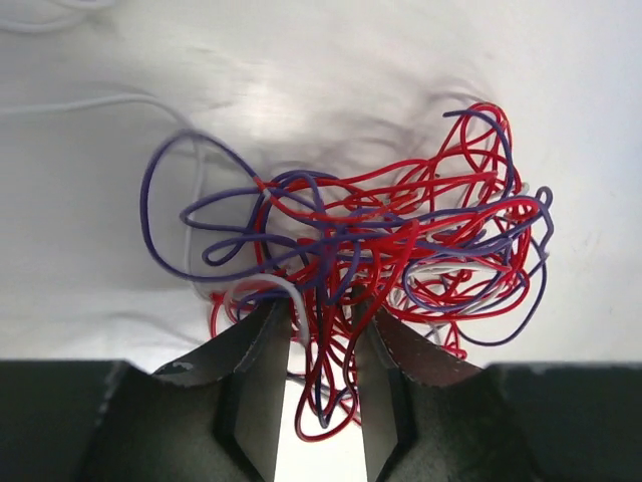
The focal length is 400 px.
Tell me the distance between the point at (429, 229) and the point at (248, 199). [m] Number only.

0.064

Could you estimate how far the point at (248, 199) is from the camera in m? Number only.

0.128

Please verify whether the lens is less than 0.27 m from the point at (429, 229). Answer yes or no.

Yes

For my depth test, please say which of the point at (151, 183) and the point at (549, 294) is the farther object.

point at (549, 294)

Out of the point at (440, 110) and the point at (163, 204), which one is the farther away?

point at (440, 110)

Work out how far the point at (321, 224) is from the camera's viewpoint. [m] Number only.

0.129

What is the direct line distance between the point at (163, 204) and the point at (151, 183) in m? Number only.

0.007

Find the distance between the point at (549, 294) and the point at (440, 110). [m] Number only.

0.179

